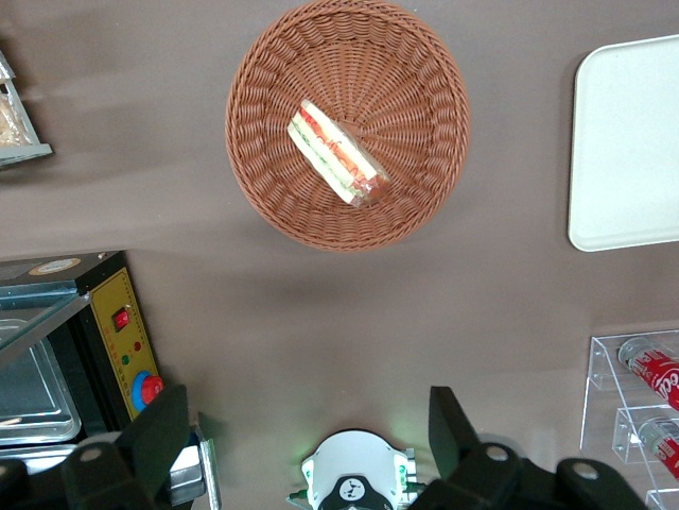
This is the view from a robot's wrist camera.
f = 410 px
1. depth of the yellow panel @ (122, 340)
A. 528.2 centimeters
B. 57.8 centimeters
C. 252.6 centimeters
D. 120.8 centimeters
B
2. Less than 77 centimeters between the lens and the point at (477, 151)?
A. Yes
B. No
A
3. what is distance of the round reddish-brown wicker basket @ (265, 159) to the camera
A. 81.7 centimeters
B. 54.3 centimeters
B
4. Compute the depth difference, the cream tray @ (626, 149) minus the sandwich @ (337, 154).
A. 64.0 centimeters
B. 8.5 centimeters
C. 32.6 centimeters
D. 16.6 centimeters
B
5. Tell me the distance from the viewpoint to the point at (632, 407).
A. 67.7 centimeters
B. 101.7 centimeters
A
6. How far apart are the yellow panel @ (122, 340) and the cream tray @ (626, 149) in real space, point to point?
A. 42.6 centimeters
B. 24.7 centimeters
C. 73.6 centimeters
C
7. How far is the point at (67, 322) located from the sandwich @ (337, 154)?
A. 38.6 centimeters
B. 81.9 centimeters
A
